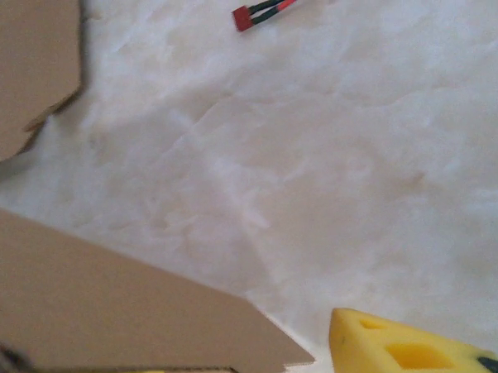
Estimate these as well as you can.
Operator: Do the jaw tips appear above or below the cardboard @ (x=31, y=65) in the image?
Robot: below
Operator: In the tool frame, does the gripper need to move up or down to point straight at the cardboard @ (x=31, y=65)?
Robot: up
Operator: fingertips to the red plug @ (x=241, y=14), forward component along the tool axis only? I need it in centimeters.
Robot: 18.4
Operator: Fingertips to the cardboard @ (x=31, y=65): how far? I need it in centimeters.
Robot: 34.1
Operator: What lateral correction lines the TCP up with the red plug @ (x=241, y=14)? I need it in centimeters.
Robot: 0.4 to the left
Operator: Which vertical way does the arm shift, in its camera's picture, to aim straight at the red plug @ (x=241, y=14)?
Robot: up
